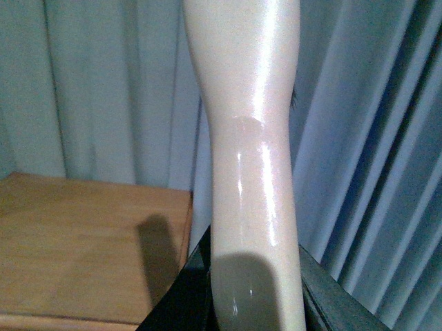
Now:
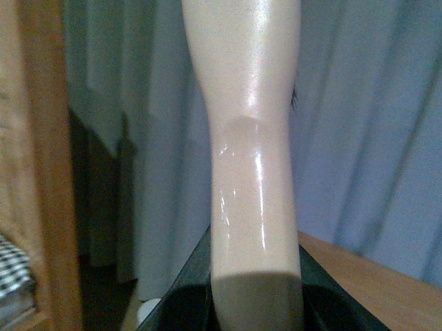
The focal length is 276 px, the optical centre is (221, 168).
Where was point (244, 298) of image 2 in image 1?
moved
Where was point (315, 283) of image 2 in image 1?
on the gripper
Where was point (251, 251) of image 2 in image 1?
moved
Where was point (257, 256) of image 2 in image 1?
moved
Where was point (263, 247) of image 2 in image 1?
moved
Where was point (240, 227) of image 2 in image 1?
moved
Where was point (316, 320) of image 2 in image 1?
on the gripper
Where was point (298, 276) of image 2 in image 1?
on the gripper
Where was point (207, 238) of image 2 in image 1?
on the gripper
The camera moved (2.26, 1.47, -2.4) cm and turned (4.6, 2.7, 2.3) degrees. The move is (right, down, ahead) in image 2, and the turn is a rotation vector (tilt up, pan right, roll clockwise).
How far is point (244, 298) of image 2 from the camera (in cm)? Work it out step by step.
In image 1: it moved, so can't triangulate
Depth by eye: about 6.3 cm
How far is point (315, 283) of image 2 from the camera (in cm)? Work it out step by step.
In image 1: it moves with the camera, so can't triangulate
Depth by eye: about 6.9 cm
